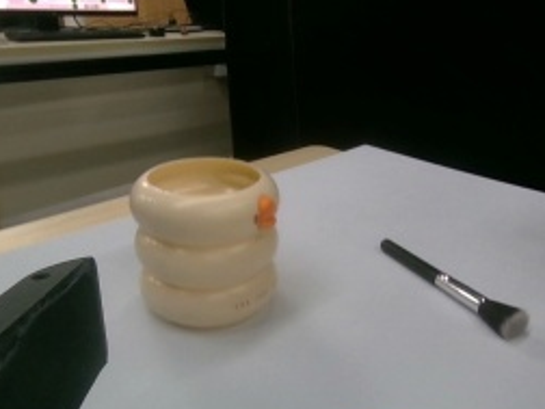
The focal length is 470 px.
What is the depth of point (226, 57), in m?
1.405
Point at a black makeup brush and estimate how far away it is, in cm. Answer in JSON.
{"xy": [453, 286], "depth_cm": 37.0}
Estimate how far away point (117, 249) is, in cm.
42.8
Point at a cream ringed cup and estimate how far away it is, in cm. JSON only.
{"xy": [204, 241], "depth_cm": 29.4}
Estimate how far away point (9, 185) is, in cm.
142.5
